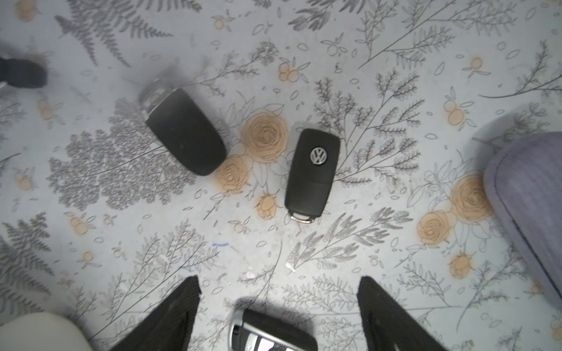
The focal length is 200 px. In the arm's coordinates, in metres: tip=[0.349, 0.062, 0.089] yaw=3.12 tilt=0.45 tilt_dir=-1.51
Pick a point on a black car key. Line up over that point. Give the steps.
Black car key: pixel (317, 152)
Where the gripper would land: (282, 236)
Gap right in the picture ≈ 0.027 m
Gap up in the picture ≈ 0.066 m
Picture right, in the arm's axes = (cos(yaw), sin(yaw)) = (cos(3.12), sin(3.12)) = (-1.000, 0.022)
Picture up, in the arm's axes = (-sin(yaw), cos(yaw)) = (-0.022, -1.000)
Move = gap right × picture right + gap up × picture up = 0.027 × (-1.000, 0.022) + 0.066 × (-0.022, -1.000) = (-0.028, -0.065) m
Goal = tip + move = (0.349, 0.062) + (-0.028, -0.065) = (0.321, -0.003) m
Length of the move = √((-0.028)² + (-0.065)²) = 0.071 m
Lined up to begin with (within 0.02 m)? 0.071 ≥ 0.02, so no
